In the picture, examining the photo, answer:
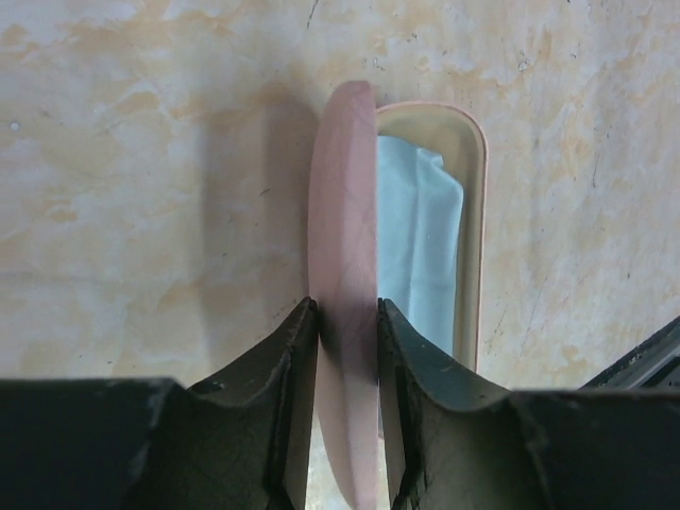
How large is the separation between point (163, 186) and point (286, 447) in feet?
0.37

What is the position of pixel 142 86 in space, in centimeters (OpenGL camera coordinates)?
(-7.0, 5.8, -14.2)

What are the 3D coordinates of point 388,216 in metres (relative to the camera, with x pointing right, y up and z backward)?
(0.021, 0.019, -0.204)

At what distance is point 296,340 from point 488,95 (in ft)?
0.66

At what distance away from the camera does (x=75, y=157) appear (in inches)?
5.29

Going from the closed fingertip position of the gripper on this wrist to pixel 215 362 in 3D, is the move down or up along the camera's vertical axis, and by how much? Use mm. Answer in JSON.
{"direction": "down", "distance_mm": 26}

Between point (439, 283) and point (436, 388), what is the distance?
6.45 inches

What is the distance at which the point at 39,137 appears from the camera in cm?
12.8

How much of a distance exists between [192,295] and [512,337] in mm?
225

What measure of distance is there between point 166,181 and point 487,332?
0.712 ft

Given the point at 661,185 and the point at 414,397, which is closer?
the point at 414,397

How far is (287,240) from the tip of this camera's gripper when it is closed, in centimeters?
4.9

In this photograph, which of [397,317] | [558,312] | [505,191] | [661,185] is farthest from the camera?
[661,185]

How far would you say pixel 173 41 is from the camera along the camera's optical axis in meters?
0.14

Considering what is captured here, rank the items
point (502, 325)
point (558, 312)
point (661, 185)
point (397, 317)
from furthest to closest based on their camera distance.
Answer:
point (661, 185), point (558, 312), point (502, 325), point (397, 317)

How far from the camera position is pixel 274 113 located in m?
0.17

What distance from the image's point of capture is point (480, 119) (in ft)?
0.78

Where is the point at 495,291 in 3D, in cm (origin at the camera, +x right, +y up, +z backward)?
(9.9, -2.4, -27.3)

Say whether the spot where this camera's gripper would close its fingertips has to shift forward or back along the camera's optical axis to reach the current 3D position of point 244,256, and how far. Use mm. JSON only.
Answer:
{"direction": "forward", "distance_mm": 23}

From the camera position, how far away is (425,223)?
8.60 inches

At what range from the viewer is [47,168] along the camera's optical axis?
0.13 m

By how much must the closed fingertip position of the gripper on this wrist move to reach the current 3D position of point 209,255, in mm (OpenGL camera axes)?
(-55, 19, -15)

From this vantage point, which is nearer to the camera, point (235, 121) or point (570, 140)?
point (235, 121)

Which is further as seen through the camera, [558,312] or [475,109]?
[558,312]

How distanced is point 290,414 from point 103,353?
10.4cm

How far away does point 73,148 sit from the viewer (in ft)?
0.44

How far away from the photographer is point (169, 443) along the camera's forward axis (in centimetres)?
3.6
